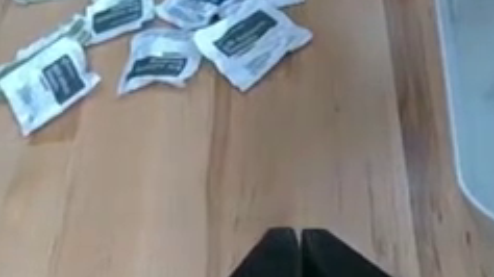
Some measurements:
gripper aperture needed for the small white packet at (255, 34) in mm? 51
